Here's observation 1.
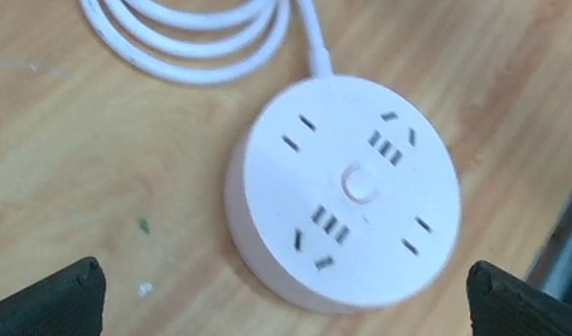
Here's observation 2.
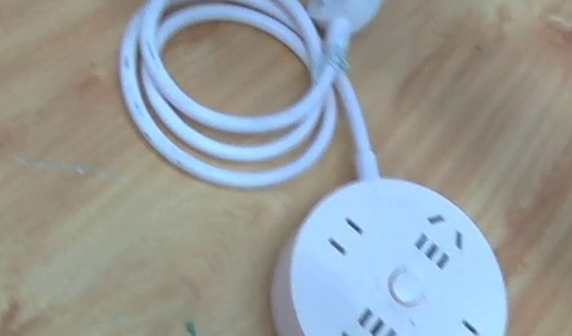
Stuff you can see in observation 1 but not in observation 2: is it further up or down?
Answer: down
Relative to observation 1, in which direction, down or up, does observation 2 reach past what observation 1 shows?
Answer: up
